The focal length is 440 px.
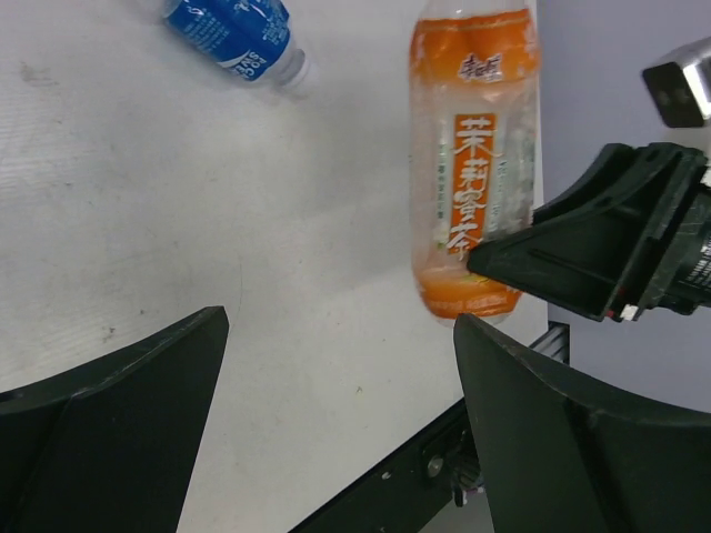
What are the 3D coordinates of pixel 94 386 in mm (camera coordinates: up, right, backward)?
(-21, -48, -80)

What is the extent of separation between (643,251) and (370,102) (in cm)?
29.5

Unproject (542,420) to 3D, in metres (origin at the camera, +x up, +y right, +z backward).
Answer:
(-0.027, 0.035, -0.080)

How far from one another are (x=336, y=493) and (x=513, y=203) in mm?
385

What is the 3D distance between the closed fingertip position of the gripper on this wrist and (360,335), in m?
0.328

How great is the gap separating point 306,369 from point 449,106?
0.295 meters

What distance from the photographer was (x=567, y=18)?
0.634 m

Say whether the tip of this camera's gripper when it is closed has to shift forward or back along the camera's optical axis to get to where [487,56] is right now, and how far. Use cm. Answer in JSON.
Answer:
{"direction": "forward", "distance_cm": 5.6}

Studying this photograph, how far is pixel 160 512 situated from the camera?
0.102 metres

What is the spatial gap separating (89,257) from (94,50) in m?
0.138

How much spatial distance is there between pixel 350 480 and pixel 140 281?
0.324 m

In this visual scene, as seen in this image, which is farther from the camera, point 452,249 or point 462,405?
point 462,405

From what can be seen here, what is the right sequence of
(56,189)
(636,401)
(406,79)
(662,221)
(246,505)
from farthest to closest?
(406,79) > (246,505) > (56,189) > (662,221) > (636,401)

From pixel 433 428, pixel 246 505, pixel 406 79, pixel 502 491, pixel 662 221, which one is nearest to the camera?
pixel 502 491

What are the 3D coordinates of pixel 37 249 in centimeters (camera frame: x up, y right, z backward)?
(1.4, -20.5, -28.0)

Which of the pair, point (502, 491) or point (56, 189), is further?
point (56, 189)

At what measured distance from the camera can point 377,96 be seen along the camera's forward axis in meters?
0.443

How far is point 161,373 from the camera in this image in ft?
0.332

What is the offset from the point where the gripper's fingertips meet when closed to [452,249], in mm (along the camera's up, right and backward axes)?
(30, 63, -104)

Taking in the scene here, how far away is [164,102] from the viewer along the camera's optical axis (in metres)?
0.318

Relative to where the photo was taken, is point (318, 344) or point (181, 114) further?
point (318, 344)

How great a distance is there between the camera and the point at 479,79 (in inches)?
8.26

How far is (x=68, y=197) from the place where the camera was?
288 millimetres

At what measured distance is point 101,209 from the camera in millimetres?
301

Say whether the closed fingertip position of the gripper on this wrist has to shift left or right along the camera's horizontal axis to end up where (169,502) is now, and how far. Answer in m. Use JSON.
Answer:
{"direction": "left", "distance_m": 0.041}

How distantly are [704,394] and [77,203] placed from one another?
33.11 inches

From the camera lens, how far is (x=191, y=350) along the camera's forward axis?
0.120 metres
